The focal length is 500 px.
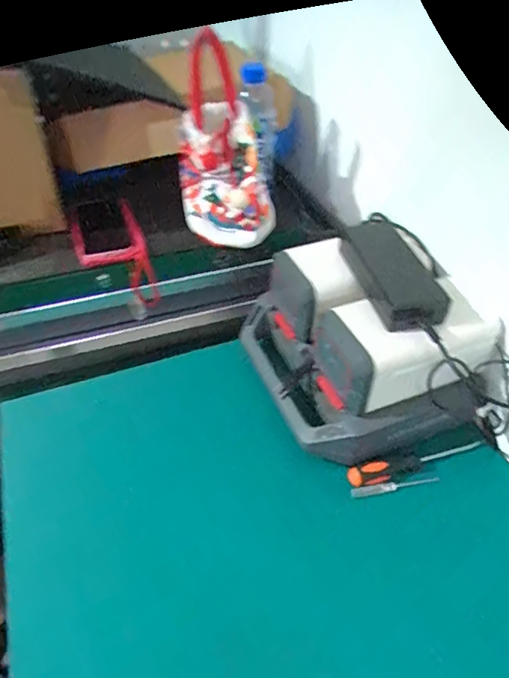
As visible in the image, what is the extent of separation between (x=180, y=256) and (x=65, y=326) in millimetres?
204

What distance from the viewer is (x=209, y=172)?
2.391 feet

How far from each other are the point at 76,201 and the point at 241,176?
0.26 meters

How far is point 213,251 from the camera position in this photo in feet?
2.44

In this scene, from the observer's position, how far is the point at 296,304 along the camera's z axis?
0.69 meters

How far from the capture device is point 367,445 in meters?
0.61

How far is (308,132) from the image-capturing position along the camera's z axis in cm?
92.5

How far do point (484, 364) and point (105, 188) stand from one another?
610 mm

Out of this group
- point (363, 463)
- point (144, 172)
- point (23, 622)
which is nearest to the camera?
point (363, 463)

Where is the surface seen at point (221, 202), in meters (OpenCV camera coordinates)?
(-0.050, -0.204, 0.752)

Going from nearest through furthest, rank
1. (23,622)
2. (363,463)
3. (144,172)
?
(363,463)
(23,622)
(144,172)

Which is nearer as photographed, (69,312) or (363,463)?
(363,463)

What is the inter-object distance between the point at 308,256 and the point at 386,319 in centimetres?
15.5

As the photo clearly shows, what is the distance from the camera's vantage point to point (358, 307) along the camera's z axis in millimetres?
589

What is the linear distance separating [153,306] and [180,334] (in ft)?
0.33

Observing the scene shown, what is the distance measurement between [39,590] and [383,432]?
52.2cm

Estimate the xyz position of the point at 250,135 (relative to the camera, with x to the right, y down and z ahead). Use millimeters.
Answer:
(-6, -295, 729)

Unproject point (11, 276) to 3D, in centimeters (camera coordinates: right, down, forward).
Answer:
(-35.2, -9.0, 73.0)

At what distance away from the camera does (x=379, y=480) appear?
2.003ft

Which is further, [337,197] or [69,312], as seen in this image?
[337,197]

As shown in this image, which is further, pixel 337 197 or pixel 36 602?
pixel 337 197

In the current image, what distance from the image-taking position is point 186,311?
82.1 centimetres

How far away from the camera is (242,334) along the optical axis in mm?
765
